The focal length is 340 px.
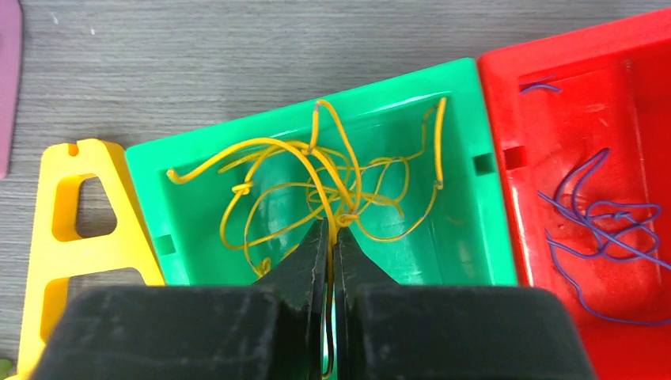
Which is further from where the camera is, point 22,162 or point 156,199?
point 22,162

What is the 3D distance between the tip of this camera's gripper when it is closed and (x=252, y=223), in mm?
54

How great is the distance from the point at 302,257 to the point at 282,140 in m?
0.041

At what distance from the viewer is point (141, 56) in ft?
0.616

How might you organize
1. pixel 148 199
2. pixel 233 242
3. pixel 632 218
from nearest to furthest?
1. pixel 148 199
2. pixel 233 242
3. pixel 632 218

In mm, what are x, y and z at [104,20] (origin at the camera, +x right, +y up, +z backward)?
(-128, 94, -186)

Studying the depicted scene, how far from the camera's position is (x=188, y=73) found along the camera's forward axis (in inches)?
7.41

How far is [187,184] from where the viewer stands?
12.7cm

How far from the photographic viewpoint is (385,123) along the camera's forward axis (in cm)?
18.4

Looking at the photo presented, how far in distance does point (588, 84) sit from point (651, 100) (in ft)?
0.097

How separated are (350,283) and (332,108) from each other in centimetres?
5.7

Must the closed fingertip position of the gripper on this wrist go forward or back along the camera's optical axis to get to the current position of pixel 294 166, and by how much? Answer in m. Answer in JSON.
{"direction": "forward", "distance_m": 0.036}

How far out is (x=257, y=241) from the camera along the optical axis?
17.3cm

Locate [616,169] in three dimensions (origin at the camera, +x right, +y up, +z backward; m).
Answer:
(0.154, 0.012, -0.187)

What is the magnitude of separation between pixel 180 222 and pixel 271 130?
1.82 inches

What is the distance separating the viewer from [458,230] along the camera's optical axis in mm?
140

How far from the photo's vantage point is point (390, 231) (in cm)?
19.3

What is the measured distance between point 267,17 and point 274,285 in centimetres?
15.7

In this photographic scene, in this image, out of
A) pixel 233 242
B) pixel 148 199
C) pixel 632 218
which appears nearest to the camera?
pixel 148 199

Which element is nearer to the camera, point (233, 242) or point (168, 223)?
point (168, 223)

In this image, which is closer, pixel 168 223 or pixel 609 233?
pixel 168 223

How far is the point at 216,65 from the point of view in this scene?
187 millimetres

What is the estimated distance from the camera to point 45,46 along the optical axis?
0.617ft

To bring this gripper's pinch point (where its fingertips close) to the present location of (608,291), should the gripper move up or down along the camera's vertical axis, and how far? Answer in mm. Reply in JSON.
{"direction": "down", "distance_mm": 41}

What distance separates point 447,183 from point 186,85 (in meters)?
0.149

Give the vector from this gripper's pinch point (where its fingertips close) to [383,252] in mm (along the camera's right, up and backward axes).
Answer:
(29, -18, -44)

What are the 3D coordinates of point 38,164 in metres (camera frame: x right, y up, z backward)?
(-0.173, 0.016, -0.196)
